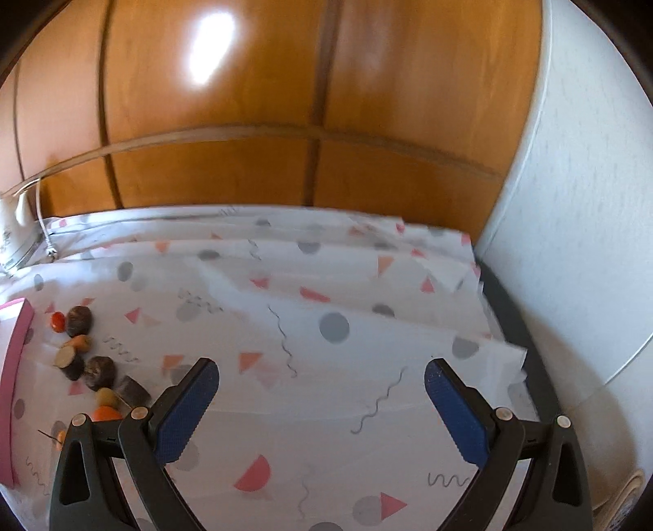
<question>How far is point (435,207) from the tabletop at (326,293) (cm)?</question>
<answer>29</answer>
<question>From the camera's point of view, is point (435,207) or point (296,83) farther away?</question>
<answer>point (435,207)</answer>
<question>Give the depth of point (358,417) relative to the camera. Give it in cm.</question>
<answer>21</answer>
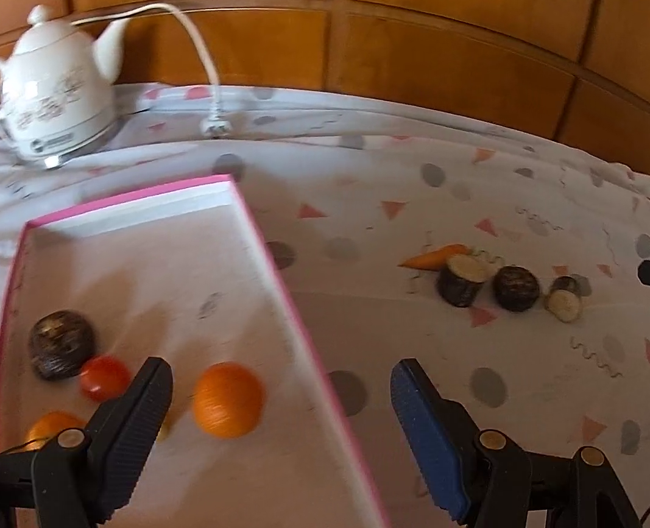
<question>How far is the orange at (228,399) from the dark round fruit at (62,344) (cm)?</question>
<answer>11</answer>
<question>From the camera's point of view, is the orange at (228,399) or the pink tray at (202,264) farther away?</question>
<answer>pink tray</answer>
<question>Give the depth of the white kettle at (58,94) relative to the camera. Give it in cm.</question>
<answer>31</answer>
